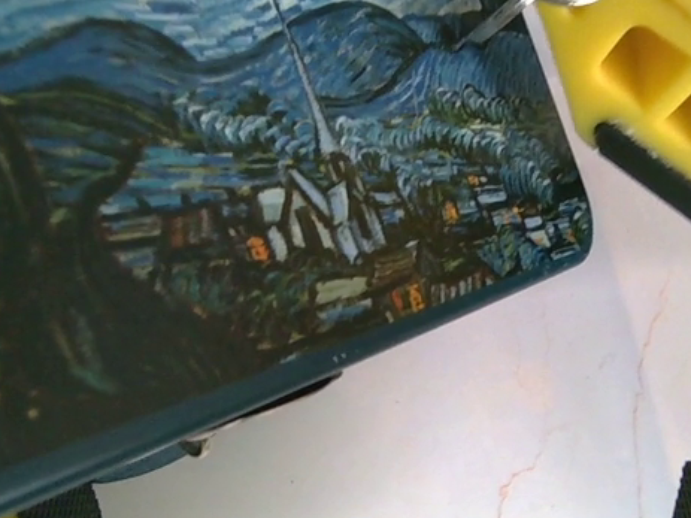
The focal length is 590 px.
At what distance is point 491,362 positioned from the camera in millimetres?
212

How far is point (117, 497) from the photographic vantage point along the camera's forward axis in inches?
4.58

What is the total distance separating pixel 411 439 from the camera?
0.569ft

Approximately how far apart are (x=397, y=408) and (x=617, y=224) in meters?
0.222

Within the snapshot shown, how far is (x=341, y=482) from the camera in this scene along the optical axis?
15.2cm

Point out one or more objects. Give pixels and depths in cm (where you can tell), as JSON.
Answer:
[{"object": "white table", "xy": [491, 427], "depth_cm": 20.0}, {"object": "painted tin", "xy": [238, 188]}, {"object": "key", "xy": [496, 23]}]

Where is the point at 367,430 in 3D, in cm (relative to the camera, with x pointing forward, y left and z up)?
(16.4, -0.6, -4.8)

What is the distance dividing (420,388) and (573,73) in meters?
0.117

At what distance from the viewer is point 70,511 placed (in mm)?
89

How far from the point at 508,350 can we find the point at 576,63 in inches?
5.90

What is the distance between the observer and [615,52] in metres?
0.088

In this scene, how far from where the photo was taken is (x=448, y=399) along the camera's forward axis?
0.190 m

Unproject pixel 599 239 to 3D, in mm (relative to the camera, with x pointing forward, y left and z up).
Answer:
(308, -136, 10)

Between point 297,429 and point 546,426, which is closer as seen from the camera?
point 297,429

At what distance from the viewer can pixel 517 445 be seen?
207 millimetres

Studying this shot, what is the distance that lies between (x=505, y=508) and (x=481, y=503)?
0.044 ft

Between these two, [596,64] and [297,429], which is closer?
[596,64]

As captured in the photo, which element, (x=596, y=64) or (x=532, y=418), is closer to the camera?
(x=596, y=64)
